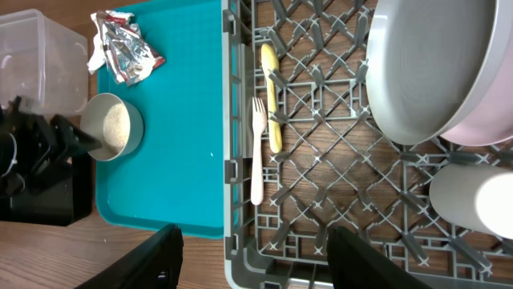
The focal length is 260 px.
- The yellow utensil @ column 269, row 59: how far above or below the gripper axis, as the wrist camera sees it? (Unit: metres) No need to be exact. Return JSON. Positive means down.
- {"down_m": -0.03}
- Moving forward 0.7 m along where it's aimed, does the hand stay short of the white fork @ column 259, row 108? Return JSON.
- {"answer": false}
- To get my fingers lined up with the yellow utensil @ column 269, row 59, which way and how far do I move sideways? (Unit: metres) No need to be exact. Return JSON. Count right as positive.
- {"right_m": 0.02}
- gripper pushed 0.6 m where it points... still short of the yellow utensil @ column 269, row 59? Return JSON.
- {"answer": false}
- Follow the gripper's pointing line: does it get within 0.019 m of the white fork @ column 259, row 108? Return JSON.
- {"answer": false}
